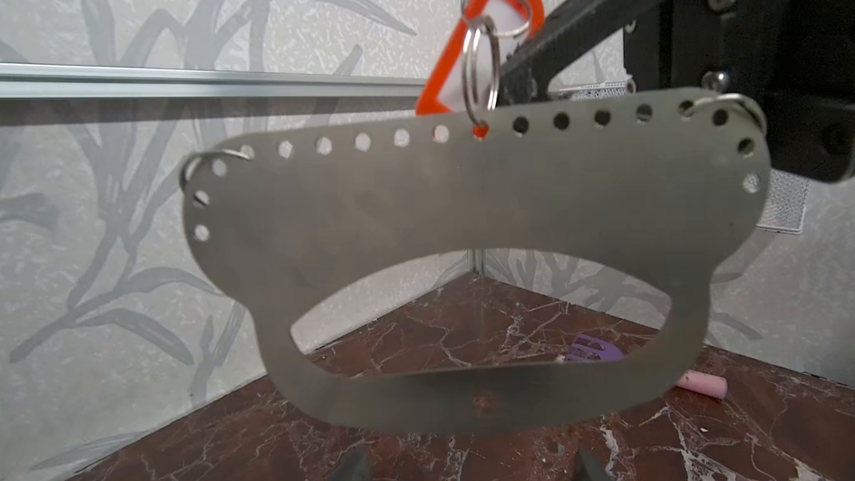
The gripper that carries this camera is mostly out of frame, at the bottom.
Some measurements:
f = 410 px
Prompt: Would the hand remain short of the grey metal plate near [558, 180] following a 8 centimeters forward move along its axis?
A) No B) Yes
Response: A) No

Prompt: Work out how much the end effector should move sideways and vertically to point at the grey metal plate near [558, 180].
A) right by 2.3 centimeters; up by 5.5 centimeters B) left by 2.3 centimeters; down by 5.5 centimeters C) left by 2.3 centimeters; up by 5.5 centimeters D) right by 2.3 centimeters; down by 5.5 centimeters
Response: A) right by 2.3 centimeters; up by 5.5 centimeters

